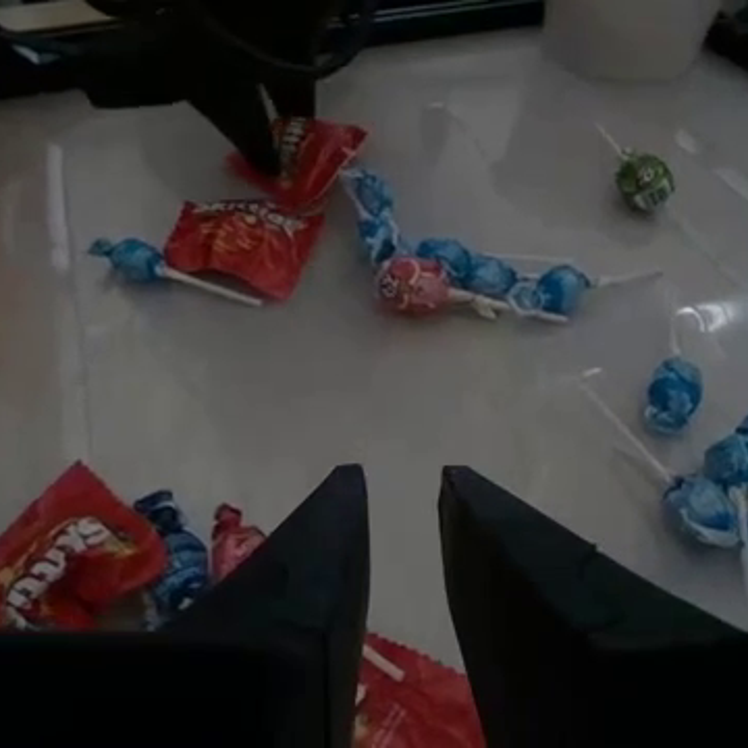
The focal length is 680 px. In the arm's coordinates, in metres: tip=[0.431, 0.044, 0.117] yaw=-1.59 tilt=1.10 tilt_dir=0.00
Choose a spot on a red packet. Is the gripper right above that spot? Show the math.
Red packet: at (235, 237)
Spot straight below the gripper: (399, 707)
Offset right in the picture ≈ -0.069 m
Offset up in the picture ≈ 0.213 m
Picture right, in the arm's axes = (cos(yaw), sin(yaw)) = (cos(-1.59), sin(-1.59)) = (-0.019, -1.000)
Picture up, in the arm's axes = (-sin(yaw), cos(yaw)) = (1.000, -0.019)
Move = offset right × picture right + offset up × picture up = -0.069 × (-0.019, -1.000) + 0.213 × (1.000, -0.019) = (0.214, 0.065) m
Goal = tip + move = (0.431, 0.044) + (0.214, 0.065) = (0.645, 0.109) m
Distance to move = √(0.214² + 0.065²) = 0.224 m
Lined up (within 0.02 m)? 0.224 ≥ 0.02, so no
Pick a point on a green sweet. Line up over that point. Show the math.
Green sweet: at (645, 183)
Spot straight below the gripper: (399, 707)
Offset right in the picture ≈ 0.144 m
Offset up in the picture ≈ 0.258 m
Picture right, in the arm's axes = (cos(yaw), sin(yaw)) = (cos(-1.59), sin(-1.59)) = (-0.019, -1.000)
Picture up, in the arm's axes = (-sin(yaw), cos(yaw)) = (1.000, -0.019)
Move = offset right × picture right + offset up × picture up = 0.144 × (-0.019, -1.000) + 0.258 × (1.000, -0.019) = (0.255, -0.149) m
Goal = tip + move = (0.431, 0.044) + (0.255, -0.149) = (0.686, -0.105) m
Distance to move = √(0.255² + (-0.149)²) = 0.295 m
Lined up before the move (within 0.02 m)? 0.295 ≥ 0.02, so no
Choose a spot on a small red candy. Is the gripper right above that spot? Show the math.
Small red candy: at (410, 279)
Spot straight below the gripper: (399, 707)
Offset right in the picture ≈ 0.014 m
Offset up in the picture ≈ 0.176 m
Picture right, in the arm's axes = (cos(yaw), sin(yaw)) = (cos(-1.59), sin(-1.59)) = (-0.019, -1.000)
Picture up, in the arm's axes = (-sin(yaw), cos(yaw)) = (1.000, -0.019)
Move = offset right × picture right + offset up × picture up = 0.014 × (-0.019, -1.000) + 0.176 × (1.000, -0.019) = (0.176, -0.017) m
Goal = tip + move = (0.431, 0.044) + (0.176, -0.017) = (0.607, 0.027) m
Distance to move = √(0.176² + (-0.017)²) = 0.177 m
Lined up (within 0.02 m)? 0.177 ≥ 0.02, so no
